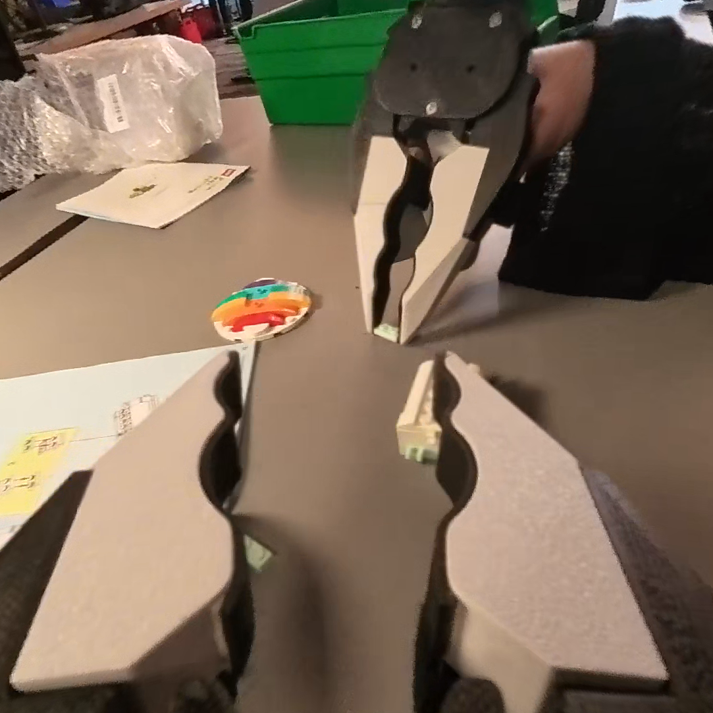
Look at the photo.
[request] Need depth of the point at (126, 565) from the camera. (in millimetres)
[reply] About 71 millimetres.
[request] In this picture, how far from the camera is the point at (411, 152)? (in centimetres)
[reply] About 29.7 centimetres.
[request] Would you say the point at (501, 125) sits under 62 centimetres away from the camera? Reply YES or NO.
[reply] YES.
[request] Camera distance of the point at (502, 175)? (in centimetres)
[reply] About 25.7 centimetres.
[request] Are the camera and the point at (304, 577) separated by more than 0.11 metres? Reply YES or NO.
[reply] YES.
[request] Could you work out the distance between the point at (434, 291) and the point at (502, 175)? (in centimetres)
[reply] About 6.1 centimetres.
